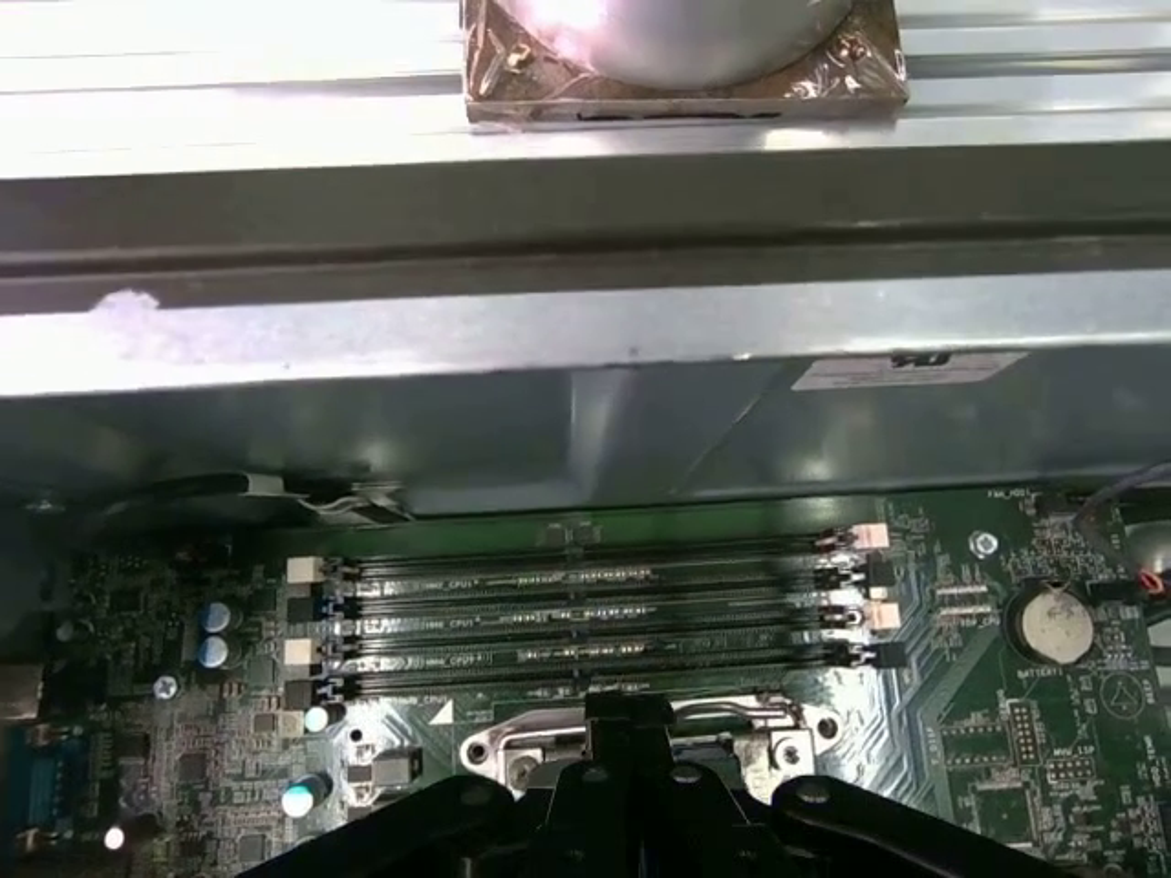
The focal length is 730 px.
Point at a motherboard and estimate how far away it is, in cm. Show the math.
Position in the image: (937, 650)
Edges: (44, 683), (1157, 683)
Size in the image = 1157 − 44 = 1113 px
Actual size ≈ 29.6 cm
Distance = focal length × actual size ÷ size in the image = 730 × 29.6 ÷ 1113 = 19.4 cm
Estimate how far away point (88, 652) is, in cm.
19.6
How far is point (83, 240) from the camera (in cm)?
6.1
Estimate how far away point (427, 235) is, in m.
0.06
